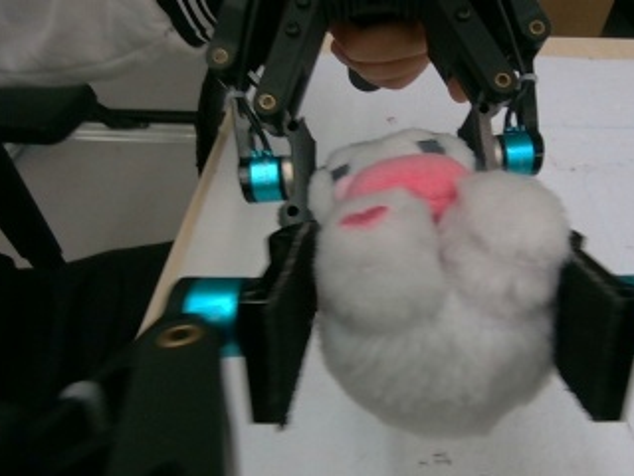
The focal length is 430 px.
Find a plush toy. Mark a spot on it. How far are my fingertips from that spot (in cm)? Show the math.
Where the fingertips would meet: at (409, 262), depth ~ 11.2 cm
Plush toy: at (442, 252), depth ~ 10.0 cm
Ahead = object depth - fingertip depth = 10.0 - 11.2 = -1.2 cm
Right of the fingertips ~ 0.7 cm
Down from the fingertips ~ -0.3 cm
Total distance = sqrt(ahead**2 + right**2 + down**2) = sqrt((-1.2)**2 + 0.7**2 + (-0.3)**2) = 1.4 cm
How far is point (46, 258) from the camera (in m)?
0.643
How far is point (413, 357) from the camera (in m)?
0.096
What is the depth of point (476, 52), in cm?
13.8
